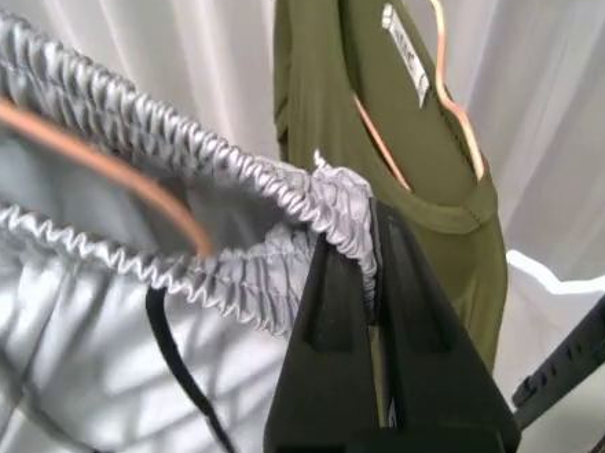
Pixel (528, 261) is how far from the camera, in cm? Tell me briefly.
Roughly 122.3cm from the viewpoint.

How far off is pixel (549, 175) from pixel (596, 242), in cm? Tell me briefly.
~26.0cm

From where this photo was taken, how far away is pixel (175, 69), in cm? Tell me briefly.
117.7cm from the camera.

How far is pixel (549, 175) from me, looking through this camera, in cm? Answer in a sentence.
That's 99.2cm.

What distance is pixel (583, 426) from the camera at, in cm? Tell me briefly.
Roughly 99.5cm.

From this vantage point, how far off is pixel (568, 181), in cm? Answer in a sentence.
It's about 99.0cm away.

